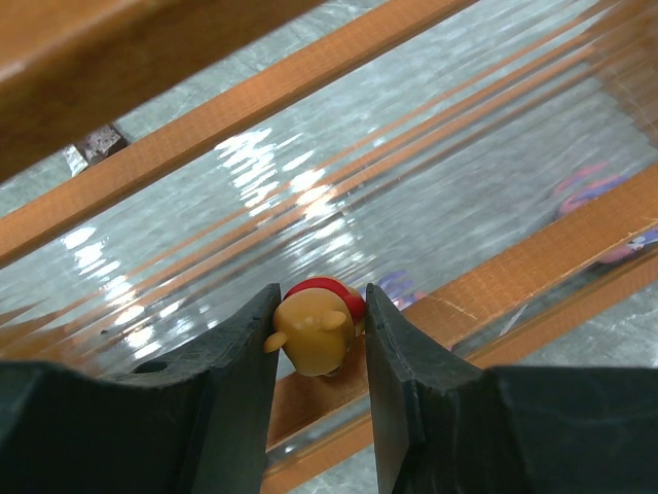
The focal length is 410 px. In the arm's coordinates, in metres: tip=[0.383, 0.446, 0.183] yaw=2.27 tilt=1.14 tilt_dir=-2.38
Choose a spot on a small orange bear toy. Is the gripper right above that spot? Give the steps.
Small orange bear toy: at (321, 314)
Going straight down, the gripper lands at: (322, 294)
Gap right in the picture ≈ 0.004 m
Gap up in the picture ≈ -0.010 m
Picture right, in the arm's axes = (cos(yaw), sin(yaw)) = (cos(2.27), sin(2.27)) = (-0.644, 0.765)
Picture up, in the arm's axes = (-sin(yaw), cos(yaw)) = (-0.765, -0.644)
Move = gap right · picture right + gap up · picture up = 0.004 · (-0.644, 0.765) + (-0.010) · (-0.765, -0.644) = (0.005, 0.010) m
Goal = tip + move = (0.383, 0.446) + (0.005, 0.010) = (0.388, 0.456) m
Distance to move = √(0.005² + 0.010²) = 0.011 m
Lined up (within 0.02 m)? 0.011 < 0.02, so yes
